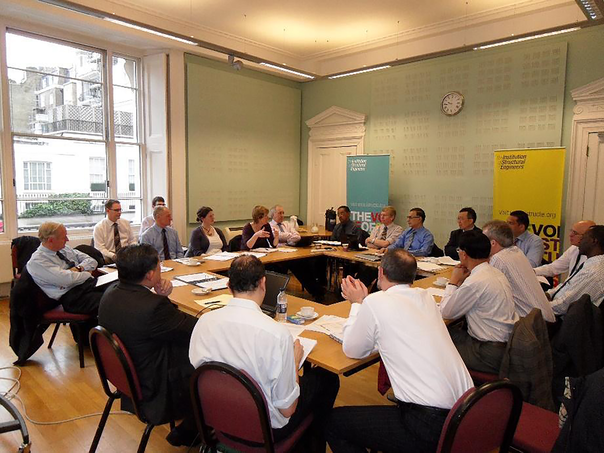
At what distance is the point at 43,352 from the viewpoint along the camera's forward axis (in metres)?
4.01

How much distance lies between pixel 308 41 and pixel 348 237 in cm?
392

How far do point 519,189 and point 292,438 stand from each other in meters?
5.19

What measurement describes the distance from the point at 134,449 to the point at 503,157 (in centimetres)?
572

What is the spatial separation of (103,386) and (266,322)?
1231 mm

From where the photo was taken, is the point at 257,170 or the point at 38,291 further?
the point at 257,170

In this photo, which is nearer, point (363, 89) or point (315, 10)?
point (315, 10)

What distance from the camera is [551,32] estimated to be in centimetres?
441

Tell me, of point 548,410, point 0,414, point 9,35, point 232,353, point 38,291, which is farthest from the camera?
point 9,35

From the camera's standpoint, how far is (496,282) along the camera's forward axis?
255 cm

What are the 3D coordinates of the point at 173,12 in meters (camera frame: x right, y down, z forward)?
(-1.91, -3.19, 6.19)

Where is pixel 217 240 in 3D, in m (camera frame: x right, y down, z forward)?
(-1.11, 0.18, 5.52)

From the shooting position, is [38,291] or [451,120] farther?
[451,120]

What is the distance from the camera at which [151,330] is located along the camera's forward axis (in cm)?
208

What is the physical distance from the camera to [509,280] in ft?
9.52

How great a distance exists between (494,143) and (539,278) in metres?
2.87

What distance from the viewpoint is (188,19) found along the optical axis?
6.49 metres

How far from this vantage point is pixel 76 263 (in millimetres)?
4008

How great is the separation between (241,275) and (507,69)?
235 inches

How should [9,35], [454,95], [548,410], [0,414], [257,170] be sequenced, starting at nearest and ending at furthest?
[548,410], [0,414], [9,35], [454,95], [257,170]

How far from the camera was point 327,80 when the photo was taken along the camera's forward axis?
8.43 m

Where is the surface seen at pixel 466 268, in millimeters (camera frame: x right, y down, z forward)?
(1149, 293, 2918)

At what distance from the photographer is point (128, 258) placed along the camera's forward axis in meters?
2.19
